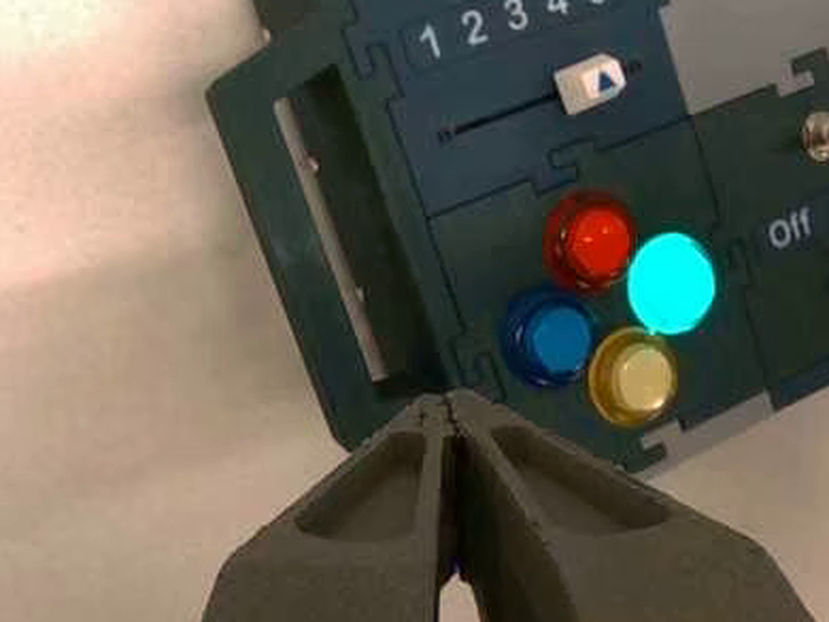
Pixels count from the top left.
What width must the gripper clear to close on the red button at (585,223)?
0.028 metres or so.
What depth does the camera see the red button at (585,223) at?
Its depth is about 0.287 metres.
